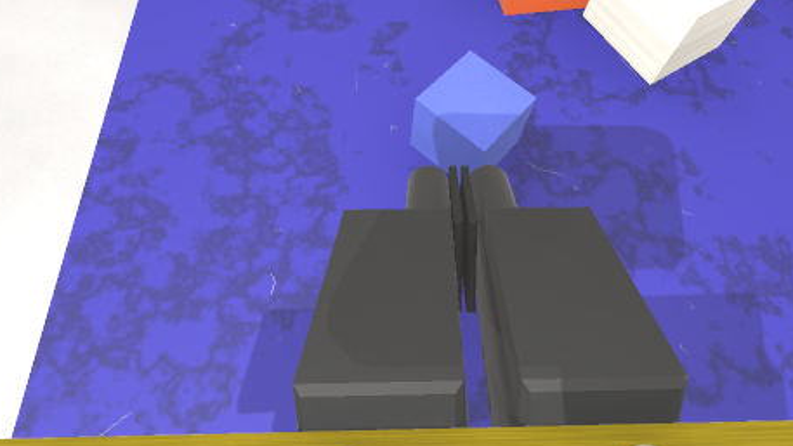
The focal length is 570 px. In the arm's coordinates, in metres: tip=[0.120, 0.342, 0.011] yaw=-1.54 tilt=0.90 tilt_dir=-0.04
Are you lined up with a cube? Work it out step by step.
Cube: at (469, 115)
Where the gripper would land if lowered vertically: (450, 229)
Gap right in the picture ≈ 0.003 m
Gap up in the picture ≈ 0.023 m
Picture right, in the arm's axes = (cos(yaw), sin(yaw)) = (cos(-1.54), sin(-1.54)) = (0.031, -1.000)
Picture up, in the arm's axes = (-sin(yaw), cos(yaw)) = (1.000, 0.031)
Move = gap right × picture right + gap up × picture up = 0.003 × (0.031, -1.000) + 0.023 × (1.000, 0.031) = (0.023, -0.002) m
Target = tip + move = (0.120, 0.342) + (0.023, -0.002) = (0.143, 0.340) m
Distance to move = √(0.023² + (-0.002)²) = 0.023 m
Lined up (within 0.02 m)? 0.023 ≥ 0.02, so no
